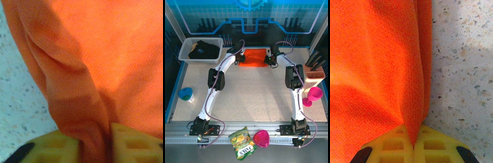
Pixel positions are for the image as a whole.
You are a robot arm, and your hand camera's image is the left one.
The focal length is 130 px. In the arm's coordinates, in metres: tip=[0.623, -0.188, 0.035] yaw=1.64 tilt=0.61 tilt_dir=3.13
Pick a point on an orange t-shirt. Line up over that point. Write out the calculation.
Orange t-shirt: at (128, 61)
Spot straight below the gripper: (96, 129)
Error right in the image ≈ 0.025 m
Error up in the image ≈ 0.050 m
Image right, in the arm's axes = (cos(yaw), sin(yaw)) = (cos(1.64), sin(1.64)) = (-0.069, 0.998)
Image up, in the arm's axes = (-sin(yaw), cos(yaw)) = (-0.998, -0.069)
Move = error right · image right + error up · image up = 0.025 · (-0.069, 0.998) + 0.050 · (-0.998, -0.069) = (-0.052, 0.021) m
Target = tip + move = (0.623, -0.188) + (-0.052, 0.021) = (0.571, -0.167) m
Distance to move = √((-0.052)² + 0.021²) = 0.056 m
Lined up to begin with (within 0.02 m)? 0.056 ≥ 0.02, so no
